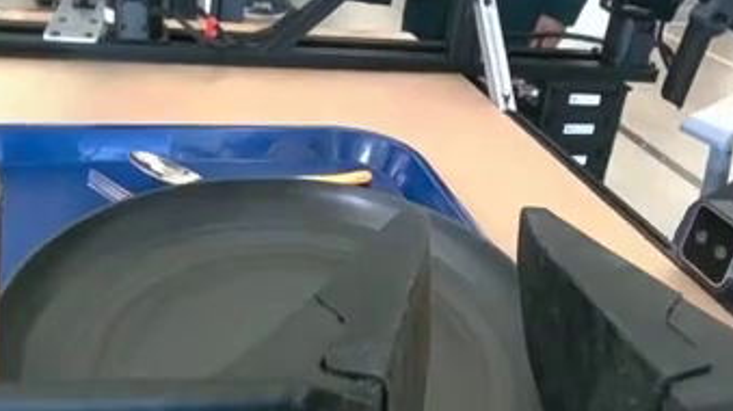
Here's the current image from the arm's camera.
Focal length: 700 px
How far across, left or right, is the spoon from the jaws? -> 18.3 centimeters to the left.
